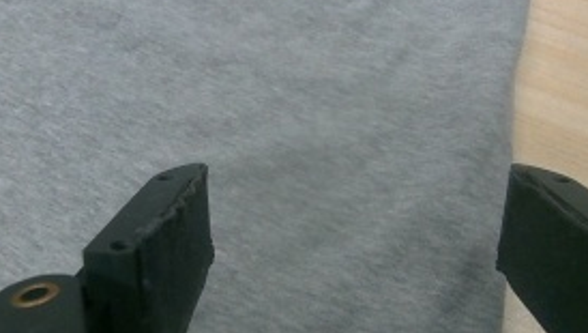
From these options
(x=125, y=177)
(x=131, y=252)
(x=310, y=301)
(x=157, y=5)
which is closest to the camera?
(x=131, y=252)

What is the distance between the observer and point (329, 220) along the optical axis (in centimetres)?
12.9

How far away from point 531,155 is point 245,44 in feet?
0.325

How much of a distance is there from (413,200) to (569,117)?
60mm

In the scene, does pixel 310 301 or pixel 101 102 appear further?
pixel 101 102

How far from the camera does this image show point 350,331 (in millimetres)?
115

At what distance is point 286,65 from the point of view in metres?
0.156

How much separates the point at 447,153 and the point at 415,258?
0.113 ft

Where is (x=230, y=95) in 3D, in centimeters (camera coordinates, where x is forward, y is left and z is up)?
(15.1, 2.0, 2.3)

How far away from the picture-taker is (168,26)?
0.545ft

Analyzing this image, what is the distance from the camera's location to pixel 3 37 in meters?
0.168

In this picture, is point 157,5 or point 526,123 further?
point 157,5

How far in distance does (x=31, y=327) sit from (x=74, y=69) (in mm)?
121

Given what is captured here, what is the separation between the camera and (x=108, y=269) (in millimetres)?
66

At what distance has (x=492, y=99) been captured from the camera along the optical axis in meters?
0.145

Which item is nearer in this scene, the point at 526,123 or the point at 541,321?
the point at 541,321

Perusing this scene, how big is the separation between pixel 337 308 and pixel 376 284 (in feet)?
0.038

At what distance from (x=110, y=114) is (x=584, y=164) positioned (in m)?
0.146

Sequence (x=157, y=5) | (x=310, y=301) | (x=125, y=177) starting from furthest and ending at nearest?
(x=157, y=5) > (x=125, y=177) > (x=310, y=301)

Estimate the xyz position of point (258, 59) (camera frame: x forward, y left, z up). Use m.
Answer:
(0.158, 0.012, 0.036)

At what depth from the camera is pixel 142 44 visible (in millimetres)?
163

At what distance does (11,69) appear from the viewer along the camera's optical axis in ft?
0.528

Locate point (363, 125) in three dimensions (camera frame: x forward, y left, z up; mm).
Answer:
(143, -22, 13)
